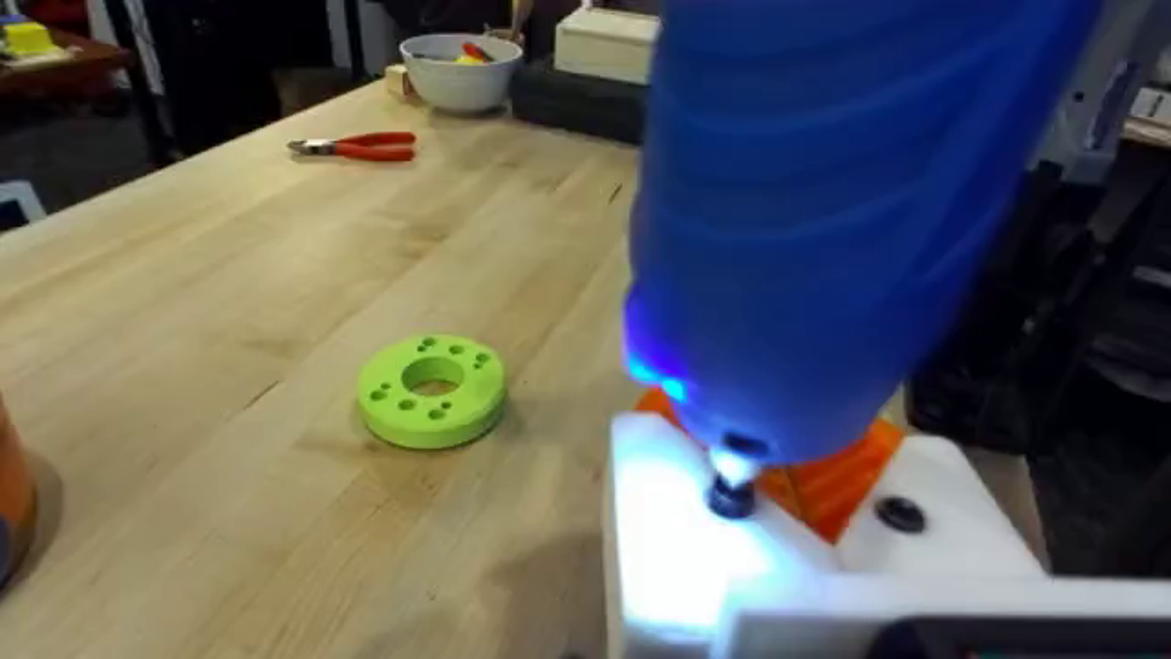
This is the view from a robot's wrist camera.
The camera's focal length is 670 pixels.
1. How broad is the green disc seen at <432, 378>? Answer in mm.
83 millimeters
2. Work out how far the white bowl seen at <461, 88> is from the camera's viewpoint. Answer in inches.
31.8 inches
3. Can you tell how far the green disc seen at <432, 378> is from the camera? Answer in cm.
42.0 centimeters
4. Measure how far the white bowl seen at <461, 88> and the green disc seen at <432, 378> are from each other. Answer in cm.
51.0 centimeters
